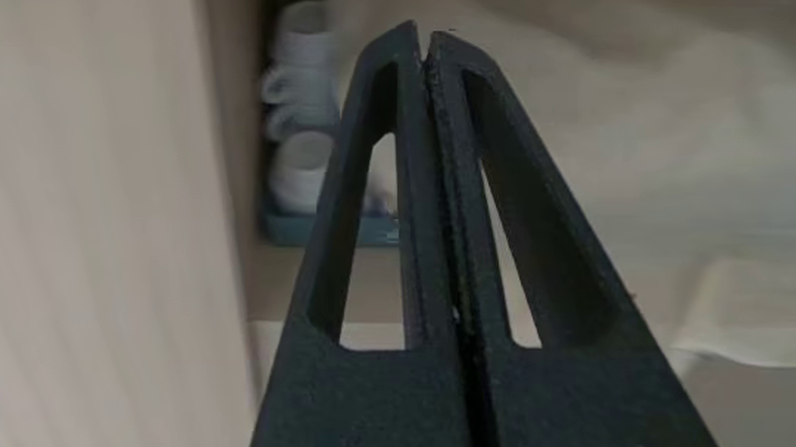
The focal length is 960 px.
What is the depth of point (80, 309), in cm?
78.6
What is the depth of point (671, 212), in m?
0.817
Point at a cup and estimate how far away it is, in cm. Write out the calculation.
Location: (297, 172)
Endpoints: (287, 211), (309, 132)
Size in the image = √((309 - 287)² + (211 - 132)²) = 82 px
True size ≈ 7.3 cm
Distance = focal length · true size / size in the image = 960 · 7.3 / 82 = 85.5 cm
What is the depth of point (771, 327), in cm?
80.2
